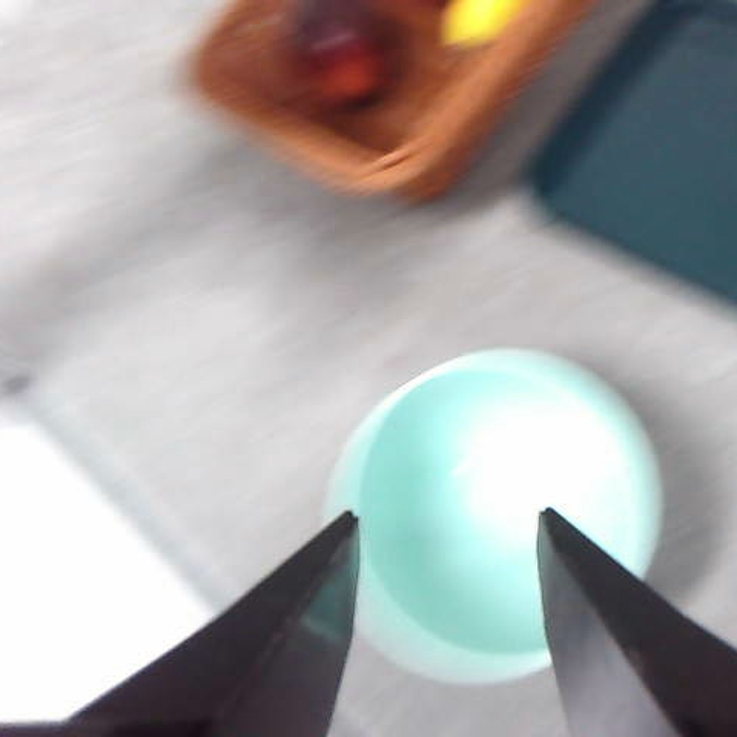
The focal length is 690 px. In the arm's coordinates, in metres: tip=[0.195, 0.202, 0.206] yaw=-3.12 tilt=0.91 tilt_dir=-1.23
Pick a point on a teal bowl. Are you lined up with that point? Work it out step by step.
Teal bowl: at (496, 508)
Spot straight below the gripper: (615, 639)
Gap right in the image ≈ -0.046 m
Gap up in the image ≈ 0.056 m
Image right, in the arm's axes = (cos(yaw), sin(yaw)) = (cos(-3.12), sin(-3.12)) = (-1.000, -0.022)
Image up, in the arm's axes = (-sin(yaw), cos(yaw)) = (0.022, -1.000)
Move = gap right · image right + gap up · image up = -0.046 · (-1.000, -0.022) + 0.056 · (0.022, -1.000) = (0.047, -0.055) m
Goal = tip + move = (0.195, 0.202) + (0.047, -0.055) = (0.242, 0.147) m
Length of the move = √(0.047² + (-0.055)²) = 0.072 m
Lined up (within 0.02 m)? 0.072 ≥ 0.02, so no
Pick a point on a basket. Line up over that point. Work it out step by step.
Basket: at (386, 79)
Spot straight below the gripper: (615, 639)
Gap right in the image ≈ -0.097 m
Gap up in the image ≈ 0.310 m
Image right, in the arm's axes = (cos(yaw), sin(yaw)) = (cos(-3.12), sin(-3.12)) = (-1.000, -0.022)
Image up, in the arm's axes = (-sin(yaw), cos(yaw)) = (0.022, -1.000)
Move = gap right · image right + gap up · image up = -0.097 · (-1.000, -0.022) + 0.310 · (0.022, -1.000) = (0.104, -0.308) m
Goal = tip + move = (0.195, 0.202) + (0.104, -0.308) = (0.299, -0.106) m
Length of the move = √(0.104² + (-0.308)²) = 0.325 m
Already lined up (within 0.02 m)? 0.325 ≥ 0.02, so no
